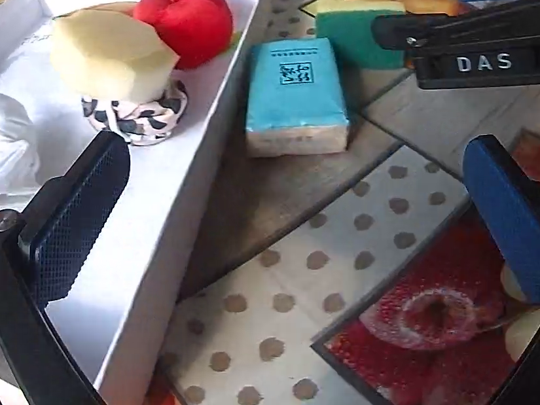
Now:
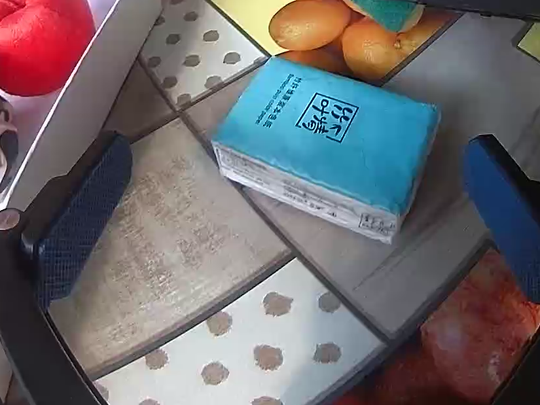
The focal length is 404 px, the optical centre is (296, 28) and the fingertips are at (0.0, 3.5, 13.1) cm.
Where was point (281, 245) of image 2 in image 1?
[393, 139]
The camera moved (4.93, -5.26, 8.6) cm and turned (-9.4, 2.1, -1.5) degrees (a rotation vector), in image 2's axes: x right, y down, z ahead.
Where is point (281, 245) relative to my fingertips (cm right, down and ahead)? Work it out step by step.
Same point in image 1: (393, 139)
Lens distortion: too large to triangulate
Depth by eye ≈ 13.1 cm
Right of the camera ≈ -0.6 cm
Down from the camera ≈ 7.9 cm
From the fingertips = (right, down, depth) - fingertips = (-0.6, 7.9, 13.1) - (0.0, 3.5, 13.1) = (-0.6, 4.4, 0.0) cm
Would the fingertips close on that exact spot? no
